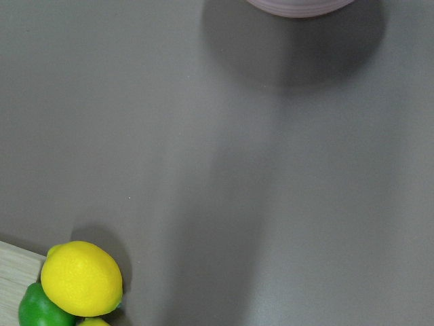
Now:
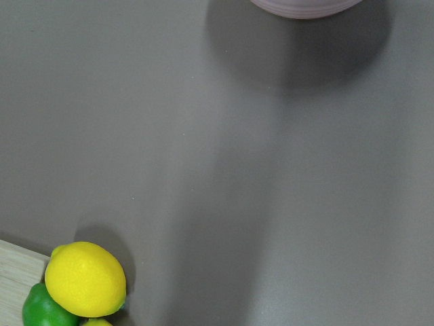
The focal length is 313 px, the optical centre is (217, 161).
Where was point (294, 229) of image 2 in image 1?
[291, 228]
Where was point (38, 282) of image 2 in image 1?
[35, 281]
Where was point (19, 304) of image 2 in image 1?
[15, 304]
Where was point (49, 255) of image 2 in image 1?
[45, 255]
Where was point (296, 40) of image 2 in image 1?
[292, 39]
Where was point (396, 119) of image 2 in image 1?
[391, 117]
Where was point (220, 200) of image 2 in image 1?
[217, 199]
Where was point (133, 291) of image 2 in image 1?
[130, 290]
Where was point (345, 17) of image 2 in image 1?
[340, 16]
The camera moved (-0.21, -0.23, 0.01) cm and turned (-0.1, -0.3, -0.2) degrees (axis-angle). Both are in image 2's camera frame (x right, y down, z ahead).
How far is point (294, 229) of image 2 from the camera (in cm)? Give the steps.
Same point in image 1: (291, 228)
Lens distortion: small
With the camera's turn undone = (291, 228) rotated by (0.1, 0.3, 0.2) degrees = (292, 228)
Disparity in x = 292 − 294 = -2 px, too small to triangulate
Depth by eye ≈ 33.3 cm
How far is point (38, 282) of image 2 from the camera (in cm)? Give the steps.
Same point in image 1: (35, 281)
Lens distortion: small
With the camera's turn undone = (35, 281) rotated by (0.1, 0.3, 0.2) degrees = (37, 279)
Disparity in y = 279 − 282 = -3 px, too small to triangulate
Depth by eye ≈ 36.1 cm
